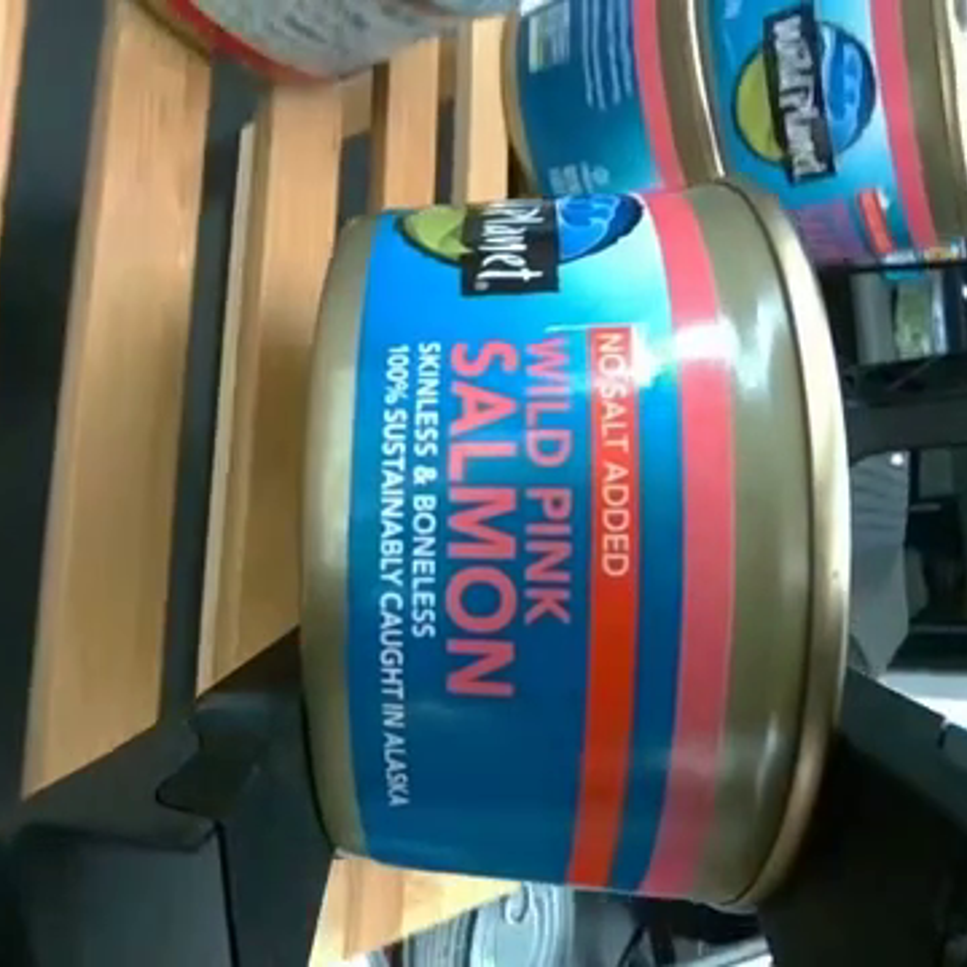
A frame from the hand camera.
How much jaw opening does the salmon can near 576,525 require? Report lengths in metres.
The salmon can near 576,525: about 0.045 m.
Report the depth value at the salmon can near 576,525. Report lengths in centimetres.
I'd say 7.1 cm.
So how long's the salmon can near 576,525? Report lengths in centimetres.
Roughly 6.8 cm at its longest.
